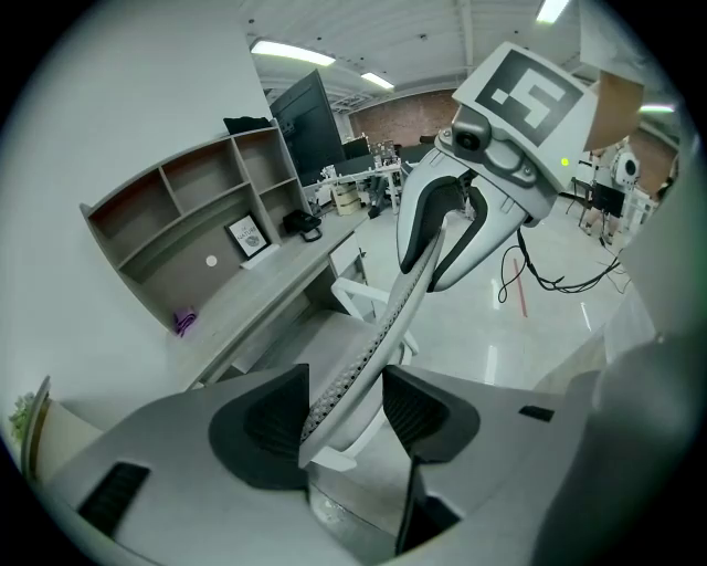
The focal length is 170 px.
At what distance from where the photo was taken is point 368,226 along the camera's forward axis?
100.99 inches

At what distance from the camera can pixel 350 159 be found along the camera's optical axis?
8.037ft

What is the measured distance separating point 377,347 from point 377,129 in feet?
20.557

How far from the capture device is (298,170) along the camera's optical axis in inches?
49.22

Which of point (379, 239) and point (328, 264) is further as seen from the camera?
point (379, 239)

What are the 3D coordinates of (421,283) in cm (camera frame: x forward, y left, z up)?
(11.7, -5.1, 0.0)

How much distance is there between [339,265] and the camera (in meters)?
0.751

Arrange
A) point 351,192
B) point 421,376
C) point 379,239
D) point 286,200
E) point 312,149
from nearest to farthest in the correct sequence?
1. point 421,376
2. point 286,200
3. point 312,149
4. point 379,239
5. point 351,192

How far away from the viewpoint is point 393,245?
1932 millimetres

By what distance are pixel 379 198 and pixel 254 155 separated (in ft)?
8.612

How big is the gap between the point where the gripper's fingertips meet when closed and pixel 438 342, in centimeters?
102.1

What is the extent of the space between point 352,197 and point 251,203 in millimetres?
3025

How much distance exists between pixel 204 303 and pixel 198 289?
0.083m

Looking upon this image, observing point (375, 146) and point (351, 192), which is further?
point (351, 192)

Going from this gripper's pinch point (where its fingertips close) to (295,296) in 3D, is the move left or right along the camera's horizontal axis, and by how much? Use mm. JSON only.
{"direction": "left", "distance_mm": 210}

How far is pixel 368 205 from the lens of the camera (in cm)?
352.9

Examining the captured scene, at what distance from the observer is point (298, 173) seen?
4.171ft

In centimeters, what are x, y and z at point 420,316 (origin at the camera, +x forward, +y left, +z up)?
(109.7, -47.8, -22.8)

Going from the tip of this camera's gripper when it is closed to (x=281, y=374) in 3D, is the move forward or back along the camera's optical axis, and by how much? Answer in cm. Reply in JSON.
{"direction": "back", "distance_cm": 2.1}

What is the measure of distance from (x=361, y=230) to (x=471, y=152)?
98.76 inches

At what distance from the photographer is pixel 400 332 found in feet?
0.325

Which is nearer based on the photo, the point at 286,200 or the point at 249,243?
the point at 249,243

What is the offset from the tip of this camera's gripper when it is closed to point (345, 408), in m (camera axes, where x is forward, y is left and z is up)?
(-0.026, 0.012, -0.019)

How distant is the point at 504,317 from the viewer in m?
0.886

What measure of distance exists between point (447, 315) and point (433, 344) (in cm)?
24.6

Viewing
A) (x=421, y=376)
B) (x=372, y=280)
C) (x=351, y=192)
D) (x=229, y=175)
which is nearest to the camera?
(x=421, y=376)

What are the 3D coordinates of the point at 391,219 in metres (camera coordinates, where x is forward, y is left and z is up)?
(2.582, -0.656, 1.058)
